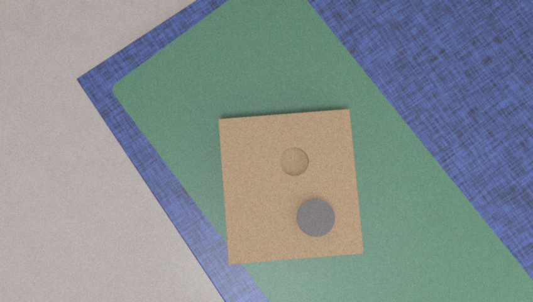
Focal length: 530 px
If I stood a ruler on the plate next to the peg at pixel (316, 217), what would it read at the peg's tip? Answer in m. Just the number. 0.007
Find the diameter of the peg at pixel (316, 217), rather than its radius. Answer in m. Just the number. 0.052
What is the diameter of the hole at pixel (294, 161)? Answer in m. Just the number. 0.040
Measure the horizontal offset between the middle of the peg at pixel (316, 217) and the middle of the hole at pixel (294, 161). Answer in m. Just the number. 0.082
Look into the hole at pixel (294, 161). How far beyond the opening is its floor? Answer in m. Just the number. 0.008
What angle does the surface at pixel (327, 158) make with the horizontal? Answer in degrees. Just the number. 0
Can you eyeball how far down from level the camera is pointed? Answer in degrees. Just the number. 84
